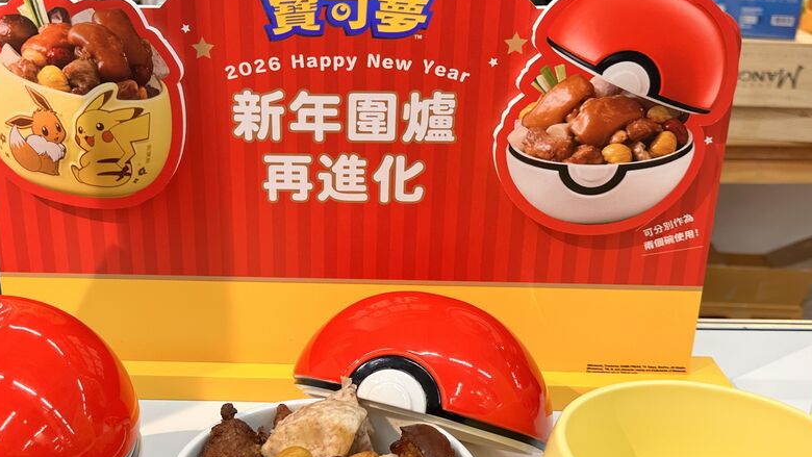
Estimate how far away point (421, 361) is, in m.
0.68
